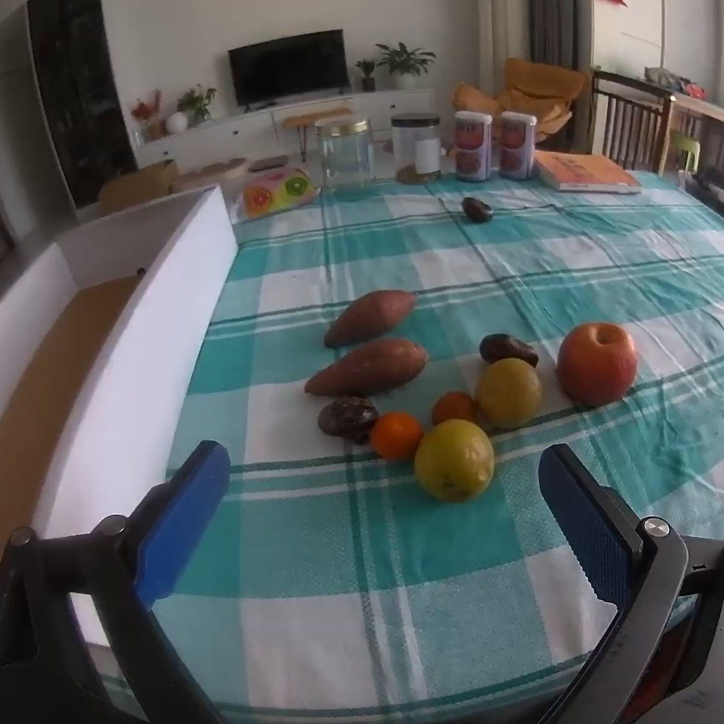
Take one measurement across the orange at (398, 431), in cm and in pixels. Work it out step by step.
Physical span ≈ 3.4 cm
Opposite edges: (385, 459), (407, 413)
Span in the image = √((407 − 385)² + (459 − 413)²) = 51 px
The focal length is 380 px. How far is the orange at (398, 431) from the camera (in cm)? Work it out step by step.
Depth = focal length × physical span / span in the image = 380 × 3.4 / 51 = 25.3 cm
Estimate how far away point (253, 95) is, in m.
2.341
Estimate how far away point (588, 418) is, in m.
0.261
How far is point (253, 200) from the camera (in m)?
0.551
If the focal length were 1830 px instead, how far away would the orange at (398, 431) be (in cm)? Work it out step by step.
Depth = focal length × physical span / span in the image = 1830 × 3.4 / 51 = 122.0 cm
